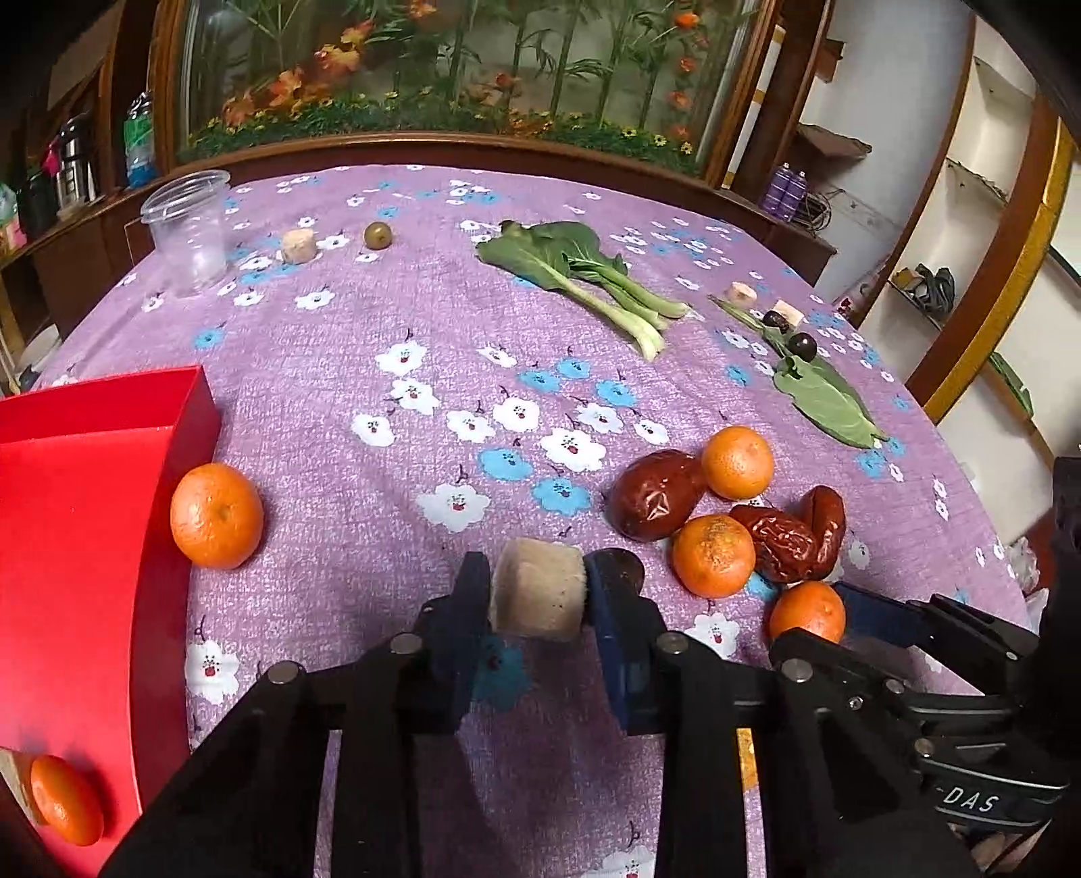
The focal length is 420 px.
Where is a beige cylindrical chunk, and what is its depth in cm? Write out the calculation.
Pixel: (538, 583)
Edge pixels: (533, 637), (545, 542)
Span in the image = √((545 − 533)² + (637 − 542)²) = 96 px
Actual span ≈ 2.8 cm
Depth = focal length × actual span ÷ span in the image = 420 × 2.8 ÷ 96 = 12.2 cm
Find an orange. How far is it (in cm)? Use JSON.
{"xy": [215, 517], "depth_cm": 10.3}
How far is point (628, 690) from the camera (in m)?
0.069
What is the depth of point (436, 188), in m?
0.413
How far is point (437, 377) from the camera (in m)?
0.201
